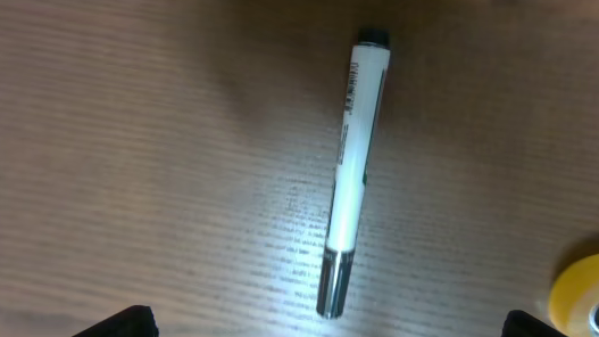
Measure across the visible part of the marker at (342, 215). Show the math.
Physical size ~ 14.1 cm
Edge pixels: (326, 318), (374, 29)
Apparent size = sqrt((374 - 326)**2 + (318 - 29)**2) = 293 px
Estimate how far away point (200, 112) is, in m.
0.178
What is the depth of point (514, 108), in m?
0.171
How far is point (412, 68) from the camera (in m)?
0.168
